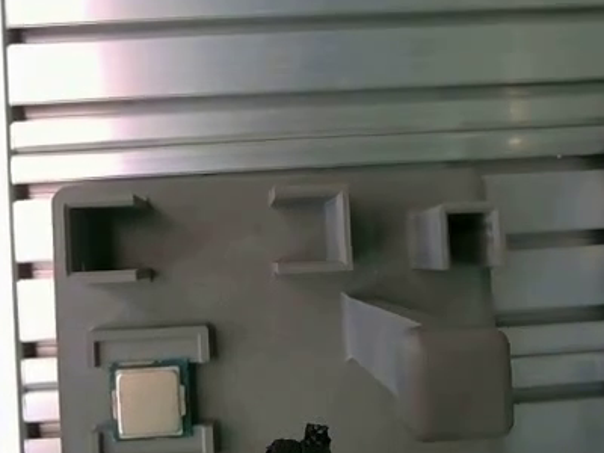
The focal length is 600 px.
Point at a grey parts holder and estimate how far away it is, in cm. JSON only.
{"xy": [449, 376], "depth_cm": 16.0}
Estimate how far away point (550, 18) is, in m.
0.317
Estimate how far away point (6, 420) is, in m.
0.299
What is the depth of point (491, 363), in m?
0.160
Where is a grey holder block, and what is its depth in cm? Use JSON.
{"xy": [465, 236], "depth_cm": 29.1}
